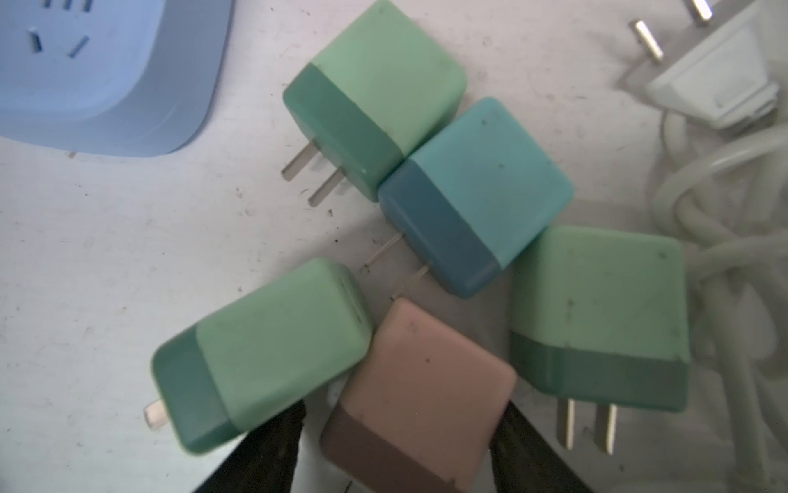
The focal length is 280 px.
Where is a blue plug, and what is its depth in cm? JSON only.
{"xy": [477, 192], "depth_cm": 7.9}
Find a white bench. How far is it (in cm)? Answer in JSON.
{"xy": [127, 256], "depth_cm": 10.6}
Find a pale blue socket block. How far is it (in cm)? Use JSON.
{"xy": [97, 72], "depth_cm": 8.1}
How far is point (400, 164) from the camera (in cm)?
8.4
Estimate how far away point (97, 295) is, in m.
0.10
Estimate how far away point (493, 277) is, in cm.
7.9
